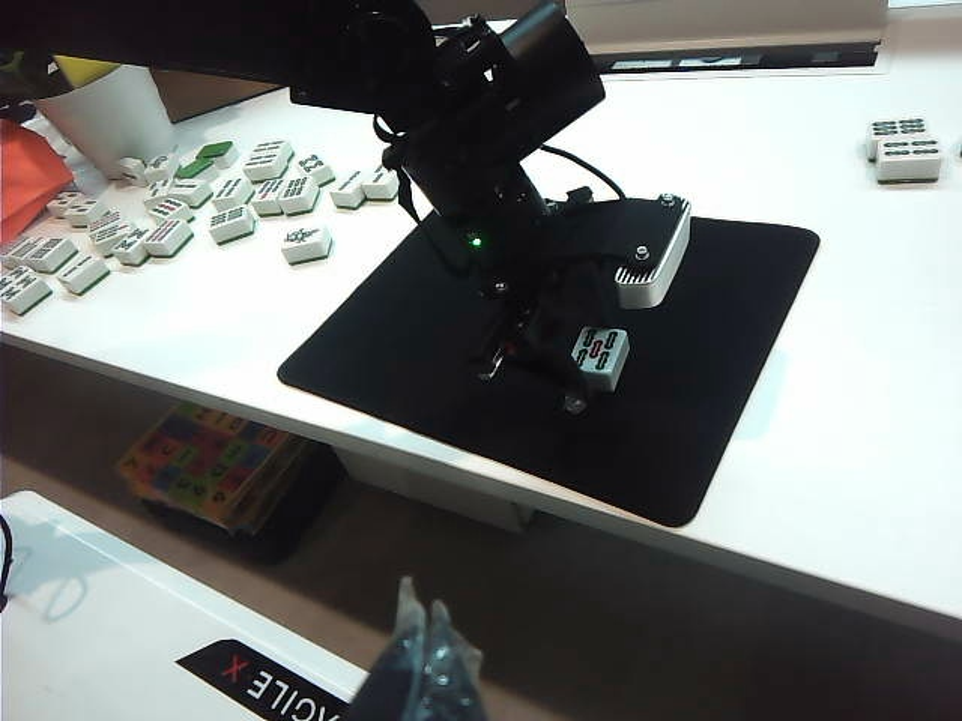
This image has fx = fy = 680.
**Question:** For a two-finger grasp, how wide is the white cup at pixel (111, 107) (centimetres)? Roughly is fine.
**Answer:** Something like 13 centimetres.

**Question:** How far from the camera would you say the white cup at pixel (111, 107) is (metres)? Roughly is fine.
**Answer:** I'd say 0.91 metres.

